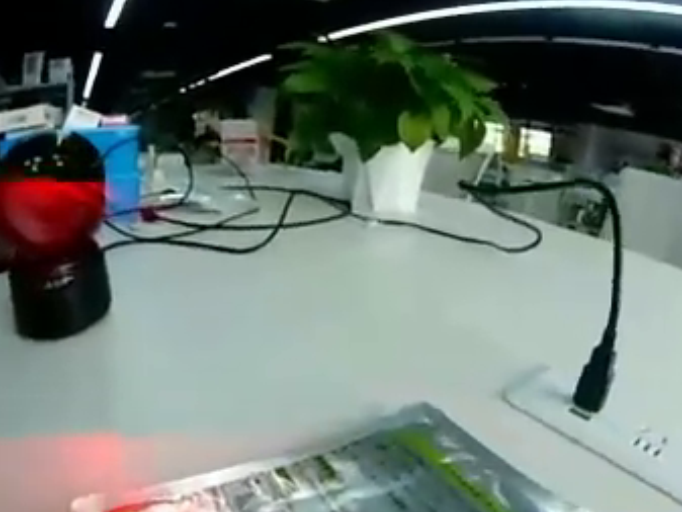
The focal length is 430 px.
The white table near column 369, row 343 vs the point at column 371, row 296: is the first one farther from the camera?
No.

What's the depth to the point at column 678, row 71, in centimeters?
355.9 cm.

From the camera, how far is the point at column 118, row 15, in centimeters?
420.1 cm.

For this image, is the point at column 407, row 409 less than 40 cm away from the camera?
Yes.

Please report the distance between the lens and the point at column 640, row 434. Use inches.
6.6 in.

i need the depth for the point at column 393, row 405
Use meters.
0.197 m.

